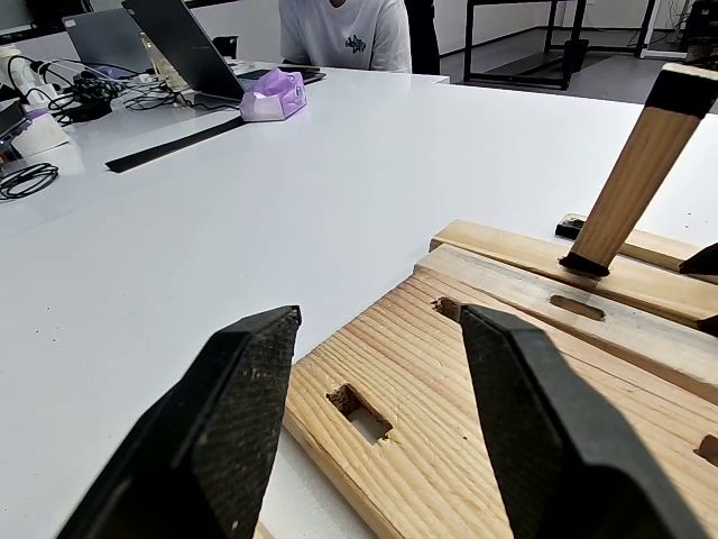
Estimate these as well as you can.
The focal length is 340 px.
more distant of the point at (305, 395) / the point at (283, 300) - The point at (283, 300)
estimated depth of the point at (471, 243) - 0.271 meters
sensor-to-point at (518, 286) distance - 0.221 meters
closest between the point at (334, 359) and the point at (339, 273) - The point at (334, 359)
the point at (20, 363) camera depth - 0.241 meters
